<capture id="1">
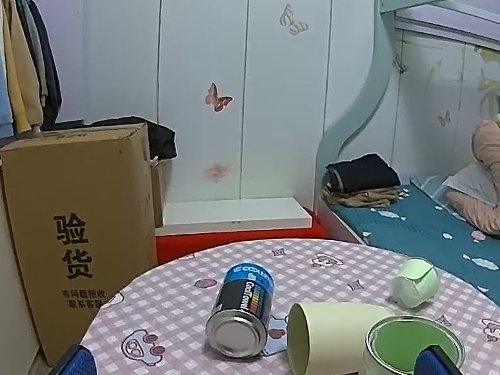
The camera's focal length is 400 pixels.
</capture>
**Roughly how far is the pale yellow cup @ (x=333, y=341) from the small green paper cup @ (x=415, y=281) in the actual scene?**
19.1 cm

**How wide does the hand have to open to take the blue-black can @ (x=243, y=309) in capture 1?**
6.3 cm

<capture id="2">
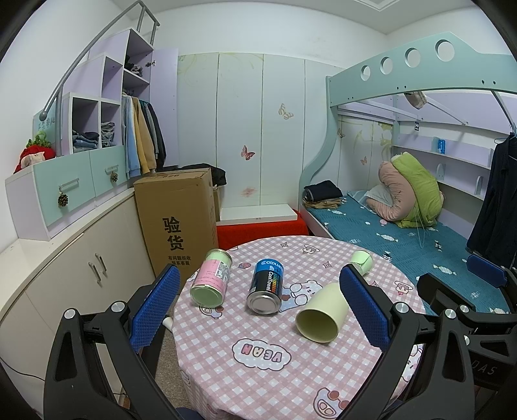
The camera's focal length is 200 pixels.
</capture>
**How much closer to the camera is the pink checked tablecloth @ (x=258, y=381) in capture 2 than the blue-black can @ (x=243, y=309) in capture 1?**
18.6 cm

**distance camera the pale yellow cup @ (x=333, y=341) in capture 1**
35.9 cm

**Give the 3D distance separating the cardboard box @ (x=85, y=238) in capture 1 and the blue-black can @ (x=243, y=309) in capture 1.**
92.0 cm

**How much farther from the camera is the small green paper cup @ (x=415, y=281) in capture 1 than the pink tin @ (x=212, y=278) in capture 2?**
11.8 cm

